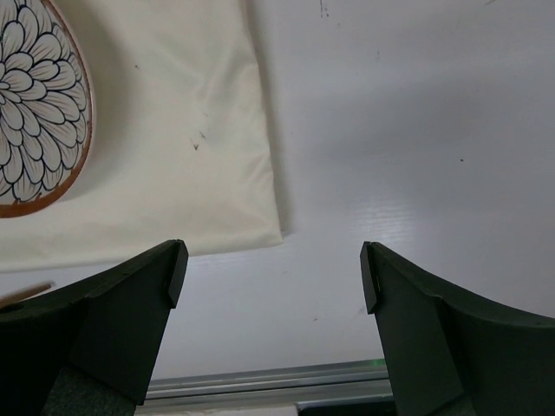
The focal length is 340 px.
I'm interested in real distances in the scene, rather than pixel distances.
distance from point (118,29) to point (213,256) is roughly 20 centimetres
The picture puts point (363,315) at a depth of 34 centimetres.
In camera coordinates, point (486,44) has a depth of 25 centimetres.
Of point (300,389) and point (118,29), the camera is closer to point (118,29).
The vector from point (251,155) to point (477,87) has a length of 19 centimetres.
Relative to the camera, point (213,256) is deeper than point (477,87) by 6 centimetres.
